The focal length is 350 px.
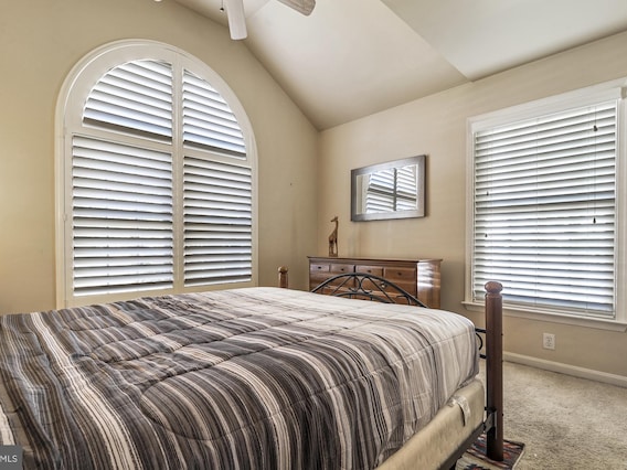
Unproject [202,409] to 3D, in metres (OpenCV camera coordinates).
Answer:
(-0.22, 0.35, 0.69)

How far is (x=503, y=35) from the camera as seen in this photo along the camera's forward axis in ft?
8.64

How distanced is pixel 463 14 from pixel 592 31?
1012 mm

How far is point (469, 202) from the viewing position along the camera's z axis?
3314mm

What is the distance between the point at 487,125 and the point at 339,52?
1.59 m

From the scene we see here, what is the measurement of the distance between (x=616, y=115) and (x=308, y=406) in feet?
10.3

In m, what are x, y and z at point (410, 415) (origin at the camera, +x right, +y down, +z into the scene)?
(0.30, 0.56, 1.10)

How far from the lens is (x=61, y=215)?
262 centimetres

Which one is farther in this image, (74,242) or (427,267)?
(427,267)

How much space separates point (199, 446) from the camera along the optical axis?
2.06 ft

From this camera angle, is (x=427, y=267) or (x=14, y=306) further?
(x=427, y=267)

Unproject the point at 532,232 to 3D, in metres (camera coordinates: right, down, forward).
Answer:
(1.82, -0.02, 3.00)

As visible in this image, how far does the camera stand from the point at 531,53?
113 inches

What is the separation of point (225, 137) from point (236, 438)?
3.34m

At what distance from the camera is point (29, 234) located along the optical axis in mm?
2516

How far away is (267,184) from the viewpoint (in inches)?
158

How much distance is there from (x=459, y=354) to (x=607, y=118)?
2.45 m

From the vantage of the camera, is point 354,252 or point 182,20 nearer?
point 182,20

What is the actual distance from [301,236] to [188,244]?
1526 millimetres

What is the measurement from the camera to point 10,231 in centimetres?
244

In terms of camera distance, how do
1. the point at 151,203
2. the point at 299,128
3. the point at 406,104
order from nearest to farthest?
the point at 151,203
the point at 406,104
the point at 299,128

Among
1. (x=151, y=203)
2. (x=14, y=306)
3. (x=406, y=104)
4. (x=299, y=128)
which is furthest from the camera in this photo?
(x=299, y=128)

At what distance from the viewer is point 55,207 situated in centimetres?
261
